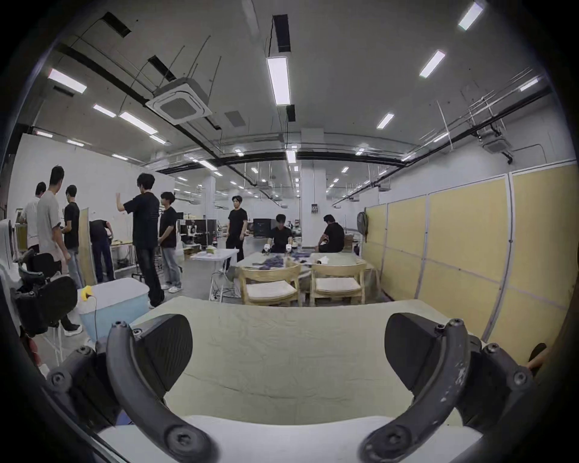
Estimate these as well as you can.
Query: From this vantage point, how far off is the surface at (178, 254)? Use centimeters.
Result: Approx. 415.6 centimeters
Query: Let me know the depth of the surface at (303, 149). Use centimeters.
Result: Approx. 660.1 centimeters
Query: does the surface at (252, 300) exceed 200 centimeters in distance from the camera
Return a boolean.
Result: False
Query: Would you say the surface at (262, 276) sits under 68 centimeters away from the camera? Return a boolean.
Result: False
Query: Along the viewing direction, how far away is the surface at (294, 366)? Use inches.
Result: Approx. 22.7 inches
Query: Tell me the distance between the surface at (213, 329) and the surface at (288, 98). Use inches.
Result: Approx. 138.1 inches
